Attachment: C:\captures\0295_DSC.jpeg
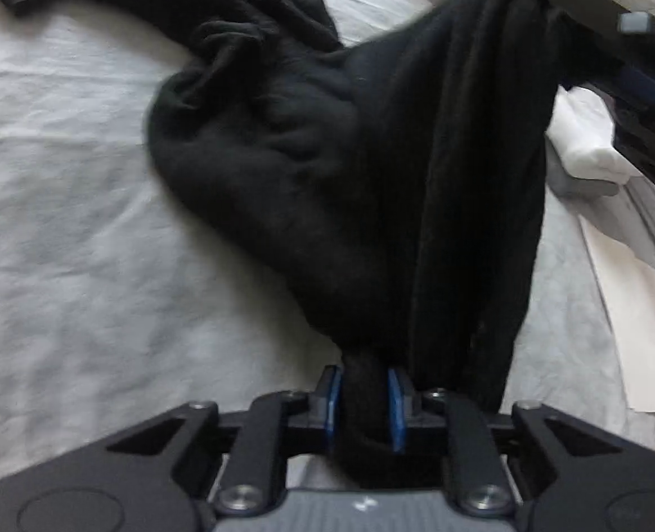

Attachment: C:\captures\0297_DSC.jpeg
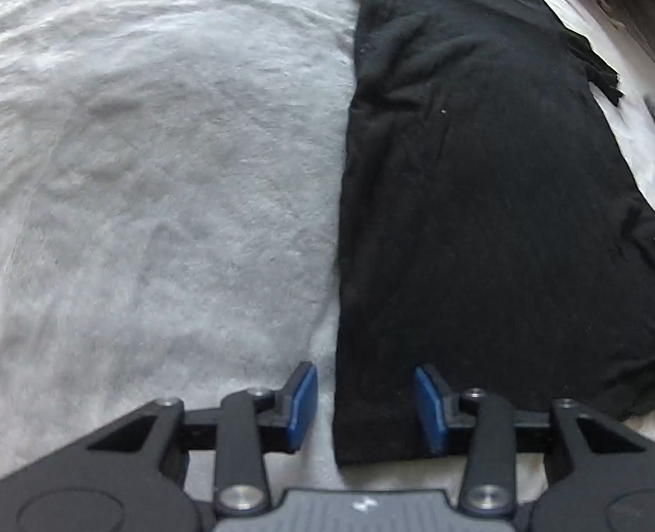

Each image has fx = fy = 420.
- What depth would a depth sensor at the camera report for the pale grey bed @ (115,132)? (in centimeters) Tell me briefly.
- Looks like 16.2 cm.
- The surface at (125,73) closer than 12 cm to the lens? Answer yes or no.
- No
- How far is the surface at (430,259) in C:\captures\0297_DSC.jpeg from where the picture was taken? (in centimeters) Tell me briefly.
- About 20.0 cm.
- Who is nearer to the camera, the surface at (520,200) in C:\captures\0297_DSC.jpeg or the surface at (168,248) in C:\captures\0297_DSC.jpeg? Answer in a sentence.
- The surface at (168,248) in C:\captures\0297_DSC.jpeg is closer.
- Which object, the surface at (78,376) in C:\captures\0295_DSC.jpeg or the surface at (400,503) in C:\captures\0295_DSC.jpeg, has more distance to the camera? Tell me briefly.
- the surface at (78,376) in C:\captures\0295_DSC.jpeg
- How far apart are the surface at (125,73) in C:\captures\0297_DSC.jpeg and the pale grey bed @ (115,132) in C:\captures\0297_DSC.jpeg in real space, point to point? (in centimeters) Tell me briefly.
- Looks like 3.8 cm.
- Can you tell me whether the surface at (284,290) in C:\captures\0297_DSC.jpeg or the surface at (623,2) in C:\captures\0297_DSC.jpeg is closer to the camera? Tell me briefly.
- Should be the surface at (284,290) in C:\captures\0297_DSC.jpeg.
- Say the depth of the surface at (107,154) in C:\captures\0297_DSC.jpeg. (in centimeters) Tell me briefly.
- Maybe 15.8 cm.
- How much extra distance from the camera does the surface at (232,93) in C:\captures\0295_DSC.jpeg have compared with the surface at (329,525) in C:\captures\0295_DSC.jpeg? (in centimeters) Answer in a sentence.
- That's about 15.9 cm.
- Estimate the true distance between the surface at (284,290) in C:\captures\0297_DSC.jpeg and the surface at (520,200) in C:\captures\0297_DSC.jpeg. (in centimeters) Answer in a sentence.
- It comes to 17.1 cm.
